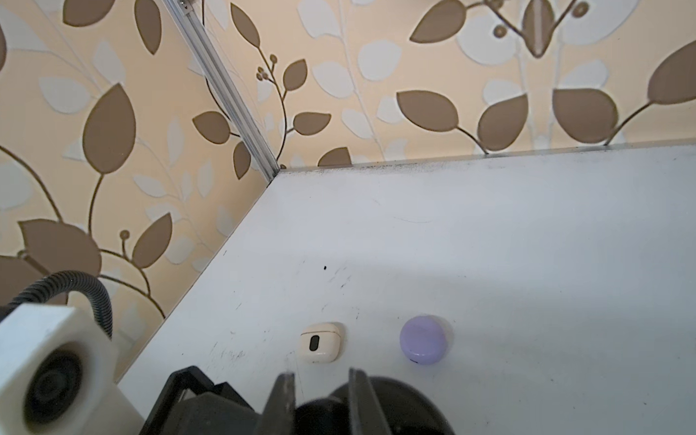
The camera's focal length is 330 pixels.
Q: Which lies at a shorter distance from the camera: the point at (x=46, y=4) or the shut lavender case at (x=424, y=338)?
A: shut lavender case at (x=424, y=338)
Q: From the camera, how far is the shut white case at (x=319, y=341)? Report lengths in centimeters. Round it. Leave out the unit.
A: 41
Q: How much distance separates the camera from the open black charging case at (x=403, y=413)? Report lengths in centimeters. Round it. Leave out the unit.
A: 11
Q: Judging from the image, how far is the shut white case at (x=319, y=341) from the open black charging case at (x=403, y=413)? Report lengths in centimeters. Round it. Leave out the unit.
A: 32
Q: Can you see whether the small black earbud at (x=314, y=420) or the point at (x=654, y=87) is farther from the camera?
A: point at (x=654, y=87)
